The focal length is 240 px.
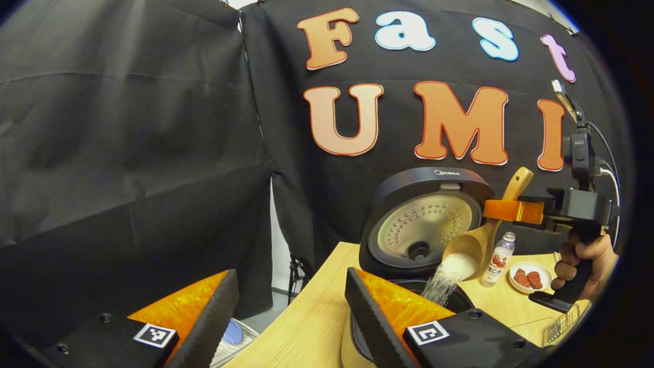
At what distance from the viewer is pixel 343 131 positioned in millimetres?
969

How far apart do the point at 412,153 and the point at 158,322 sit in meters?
0.903

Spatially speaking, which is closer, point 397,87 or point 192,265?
point 192,265

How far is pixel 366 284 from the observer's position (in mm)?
125

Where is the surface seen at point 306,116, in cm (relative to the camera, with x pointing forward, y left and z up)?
(104.9, 9.2, 36.1)

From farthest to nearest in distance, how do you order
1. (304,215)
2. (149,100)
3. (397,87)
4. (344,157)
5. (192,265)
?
(304,215) > (344,157) > (397,87) > (192,265) > (149,100)

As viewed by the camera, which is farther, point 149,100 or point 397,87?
point 397,87

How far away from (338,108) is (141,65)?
30.64 inches

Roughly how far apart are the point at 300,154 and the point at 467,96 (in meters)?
0.829

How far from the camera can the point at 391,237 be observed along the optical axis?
39.8cm

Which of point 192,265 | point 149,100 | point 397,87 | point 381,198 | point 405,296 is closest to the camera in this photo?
point 405,296

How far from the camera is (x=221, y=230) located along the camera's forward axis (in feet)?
2.631

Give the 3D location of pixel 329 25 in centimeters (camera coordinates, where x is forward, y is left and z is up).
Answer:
(83.5, -5.2, 82.4)

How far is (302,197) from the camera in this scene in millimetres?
1206

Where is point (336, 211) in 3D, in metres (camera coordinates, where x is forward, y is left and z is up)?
(1.111, -0.048, -0.150)

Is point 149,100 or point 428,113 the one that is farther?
point 428,113

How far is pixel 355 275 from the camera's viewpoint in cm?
14.0

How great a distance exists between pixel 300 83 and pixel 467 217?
37.68 inches

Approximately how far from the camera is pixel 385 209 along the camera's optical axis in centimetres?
33.9

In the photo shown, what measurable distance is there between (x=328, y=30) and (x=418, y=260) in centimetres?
105.9

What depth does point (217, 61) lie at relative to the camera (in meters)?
0.783

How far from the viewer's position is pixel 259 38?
0.979 m

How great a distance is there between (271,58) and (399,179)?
106.4 centimetres
